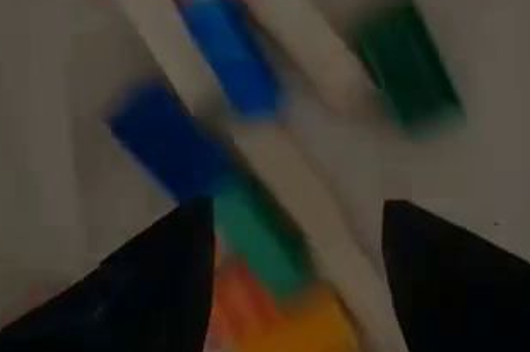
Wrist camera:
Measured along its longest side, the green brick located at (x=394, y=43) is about 0.065 m.
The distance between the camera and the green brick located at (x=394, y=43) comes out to 0.287 m.
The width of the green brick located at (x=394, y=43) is 0.034 m.
